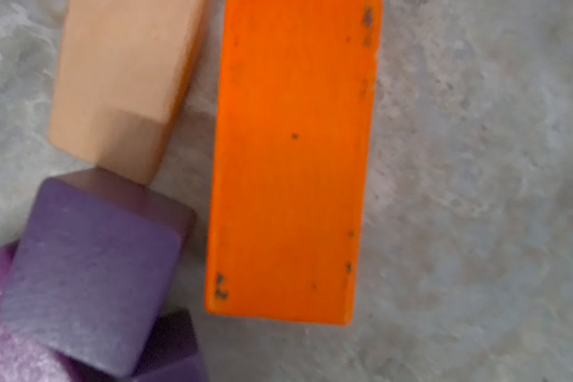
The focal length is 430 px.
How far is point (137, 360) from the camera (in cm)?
9.5
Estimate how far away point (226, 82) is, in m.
0.089
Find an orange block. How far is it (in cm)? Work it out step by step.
Pixel: (295, 155)
Endpoints: (214, 147), (367, 161)
Size in the image = √((367 - 214)² + (161 - 147)²) = 154 px
Real size ≈ 3.2 cm
Depth = focal length · real size / size in the image = 430 · 3.2 / 154 = 8.9 cm
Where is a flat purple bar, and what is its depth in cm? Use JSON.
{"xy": [10, 380], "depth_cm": 10.4}
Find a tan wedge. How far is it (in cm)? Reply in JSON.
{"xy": [135, 20], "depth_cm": 9.9}
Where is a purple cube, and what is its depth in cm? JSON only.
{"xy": [94, 271], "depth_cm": 9.1}
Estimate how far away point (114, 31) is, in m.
0.100
